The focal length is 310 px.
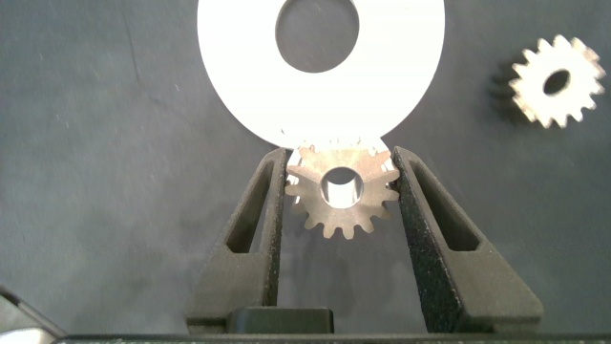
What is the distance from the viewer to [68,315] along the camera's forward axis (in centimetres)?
23.3

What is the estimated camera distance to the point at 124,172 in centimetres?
20.6

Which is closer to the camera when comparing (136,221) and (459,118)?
(459,118)

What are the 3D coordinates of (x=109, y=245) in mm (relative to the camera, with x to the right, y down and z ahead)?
(-142, 52, 218)

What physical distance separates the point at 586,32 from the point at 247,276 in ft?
0.720

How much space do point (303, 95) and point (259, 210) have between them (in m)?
0.103

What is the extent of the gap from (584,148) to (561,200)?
3.3 cm

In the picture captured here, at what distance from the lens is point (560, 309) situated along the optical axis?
202 mm

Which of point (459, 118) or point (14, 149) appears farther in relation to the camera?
point (14, 149)

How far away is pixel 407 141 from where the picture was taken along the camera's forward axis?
7.40 inches

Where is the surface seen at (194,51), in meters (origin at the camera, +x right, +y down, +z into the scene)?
(-0.070, -0.073, 0.187)

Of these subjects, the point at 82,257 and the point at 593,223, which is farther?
the point at 82,257

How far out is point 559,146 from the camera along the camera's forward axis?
0.182 metres

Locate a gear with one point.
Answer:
(342, 187)

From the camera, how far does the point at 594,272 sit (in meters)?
0.195

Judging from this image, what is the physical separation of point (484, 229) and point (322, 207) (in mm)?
136

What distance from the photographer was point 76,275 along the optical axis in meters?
0.225

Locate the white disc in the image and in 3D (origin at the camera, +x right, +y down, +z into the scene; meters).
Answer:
(229, 86), at (-0.047, -0.051, 0.183)

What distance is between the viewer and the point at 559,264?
19.6 cm
